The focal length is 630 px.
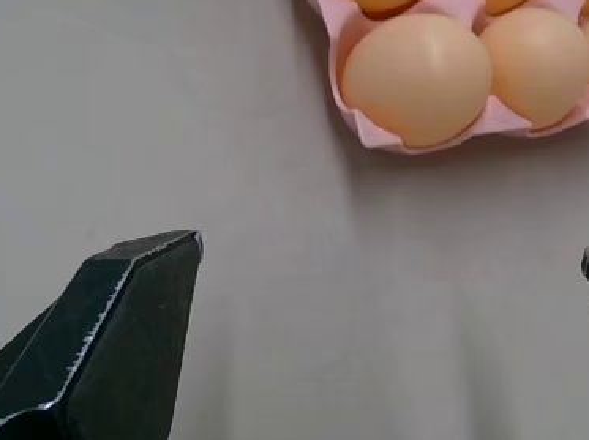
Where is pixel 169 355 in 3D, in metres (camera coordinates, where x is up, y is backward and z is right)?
(-0.019, -0.088, -0.017)

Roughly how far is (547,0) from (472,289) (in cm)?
10.3

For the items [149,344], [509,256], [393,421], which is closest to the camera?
[149,344]

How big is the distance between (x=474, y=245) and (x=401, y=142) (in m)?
0.047

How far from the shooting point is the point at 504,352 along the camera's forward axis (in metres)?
0.183

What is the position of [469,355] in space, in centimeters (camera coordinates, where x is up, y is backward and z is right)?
(-4.0, -18.0, 5.2)

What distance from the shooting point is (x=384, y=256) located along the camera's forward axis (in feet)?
0.620

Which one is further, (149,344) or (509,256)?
(509,256)

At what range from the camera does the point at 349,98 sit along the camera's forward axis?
18.6cm

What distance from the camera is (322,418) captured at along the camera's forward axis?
6.41 inches

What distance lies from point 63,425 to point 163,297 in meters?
0.027

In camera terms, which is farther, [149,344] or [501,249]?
[501,249]

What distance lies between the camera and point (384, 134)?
0.175 m

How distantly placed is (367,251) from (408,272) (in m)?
0.014

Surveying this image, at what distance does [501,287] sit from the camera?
193 mm

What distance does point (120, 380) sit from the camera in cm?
7.0

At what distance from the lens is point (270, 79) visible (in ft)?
0.692

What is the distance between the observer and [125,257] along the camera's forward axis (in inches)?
3.04

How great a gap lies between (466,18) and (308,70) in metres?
0.056

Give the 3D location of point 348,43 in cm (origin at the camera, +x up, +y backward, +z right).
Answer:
(5.4, -18.7, 1.6)

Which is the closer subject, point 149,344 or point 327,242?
point 149,344

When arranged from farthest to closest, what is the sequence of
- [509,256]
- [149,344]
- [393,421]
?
[509,256] > [393,421] > [149,344]
